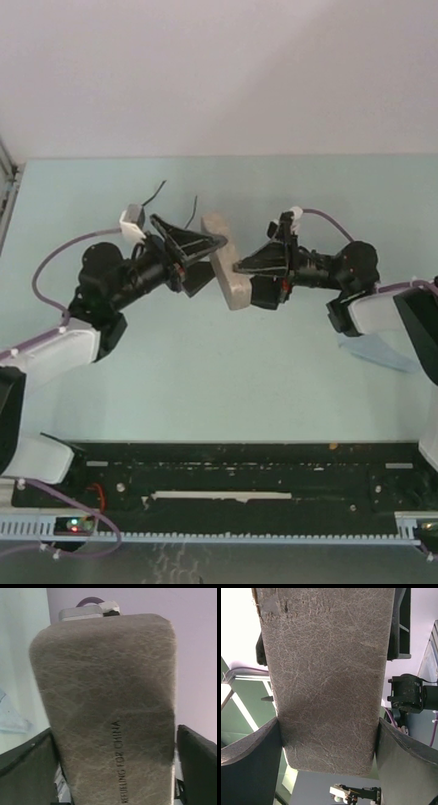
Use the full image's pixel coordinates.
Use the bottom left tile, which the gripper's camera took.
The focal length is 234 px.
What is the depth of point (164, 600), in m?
0.728
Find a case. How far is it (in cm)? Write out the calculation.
Position in the image: (107, 695)
Endpoints: (46, 714), (174, 714)
Apparent size = 174 − 46 = 128 px
True size ≈ 6.3 cm
Depth = focal length × true size ÷ apparent size = 234 × 6.3 ÷ 128 = 11.5 cm
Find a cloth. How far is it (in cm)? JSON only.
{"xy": [2, 713], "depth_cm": 42.9}
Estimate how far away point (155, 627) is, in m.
0.099
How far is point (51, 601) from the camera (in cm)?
74.6
